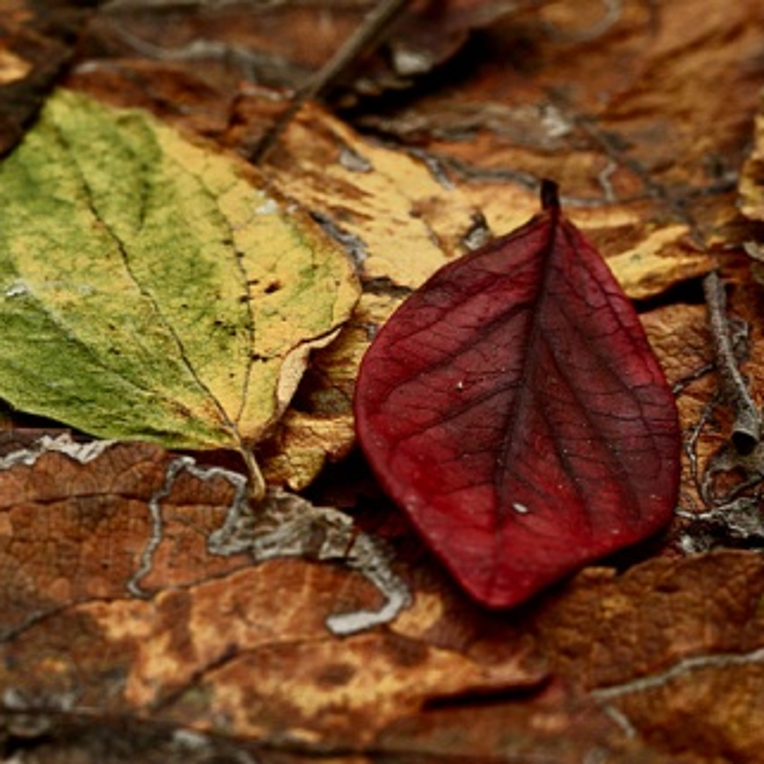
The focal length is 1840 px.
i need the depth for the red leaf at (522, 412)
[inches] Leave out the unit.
7.3
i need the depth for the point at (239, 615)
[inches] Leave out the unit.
6.7
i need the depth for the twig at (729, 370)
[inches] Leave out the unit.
7.9
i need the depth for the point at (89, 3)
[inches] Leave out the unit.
9.9
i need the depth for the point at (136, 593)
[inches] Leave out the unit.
6.7
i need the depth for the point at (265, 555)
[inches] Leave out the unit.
6.9
